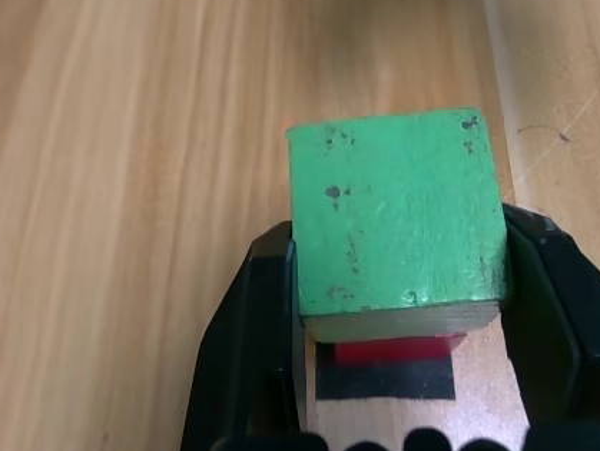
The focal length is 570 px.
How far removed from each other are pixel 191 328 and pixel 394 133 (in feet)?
0.422

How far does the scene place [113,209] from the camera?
0.236 metres

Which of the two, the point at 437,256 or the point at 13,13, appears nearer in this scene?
the point at 437,256

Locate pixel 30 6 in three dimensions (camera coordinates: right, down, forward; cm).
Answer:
(-13.4, -10.9, 28.2)

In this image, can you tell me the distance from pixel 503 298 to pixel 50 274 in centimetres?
18.2

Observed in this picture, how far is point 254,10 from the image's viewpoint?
0.277 metres

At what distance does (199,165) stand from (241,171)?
1.8 centimetres

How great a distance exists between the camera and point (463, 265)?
106mm

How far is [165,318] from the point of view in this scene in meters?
0.217

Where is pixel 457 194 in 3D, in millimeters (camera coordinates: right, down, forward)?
(31, -6, 111)

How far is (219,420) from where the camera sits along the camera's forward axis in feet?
0.255

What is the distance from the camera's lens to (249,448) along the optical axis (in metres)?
0.065

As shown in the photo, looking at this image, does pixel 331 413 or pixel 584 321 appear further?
pixel 331 413

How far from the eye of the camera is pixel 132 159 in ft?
0.806

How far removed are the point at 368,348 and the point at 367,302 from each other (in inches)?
3.43

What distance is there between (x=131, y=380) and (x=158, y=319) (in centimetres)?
2.3

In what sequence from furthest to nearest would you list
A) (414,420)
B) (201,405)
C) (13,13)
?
(13,13)
(414,420)
(201,405)

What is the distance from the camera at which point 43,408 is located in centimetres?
20.5

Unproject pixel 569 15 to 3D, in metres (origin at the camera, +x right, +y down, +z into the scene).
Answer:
(0.132, -0.103, 0.268)

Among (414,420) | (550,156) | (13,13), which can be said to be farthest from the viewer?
(13,13)

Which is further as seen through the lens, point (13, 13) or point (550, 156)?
point (13, 13)

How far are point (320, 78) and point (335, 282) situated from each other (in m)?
0.170

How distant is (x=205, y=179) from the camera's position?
24.1 centimetres
